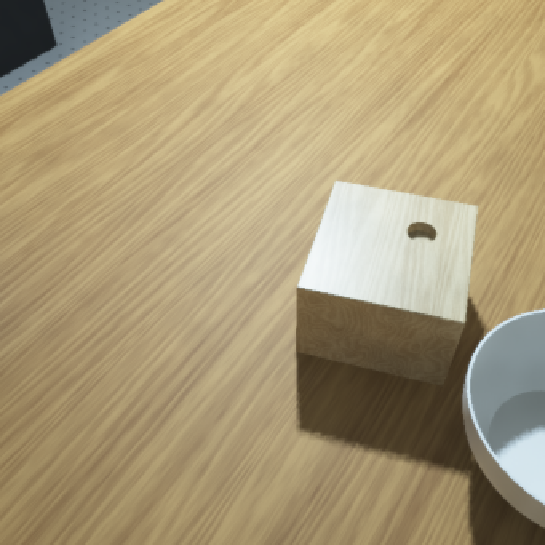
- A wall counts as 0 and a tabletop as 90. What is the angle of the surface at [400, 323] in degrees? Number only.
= 0
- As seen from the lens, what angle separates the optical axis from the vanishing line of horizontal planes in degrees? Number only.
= 48
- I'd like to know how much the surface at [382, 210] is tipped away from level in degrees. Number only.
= 0
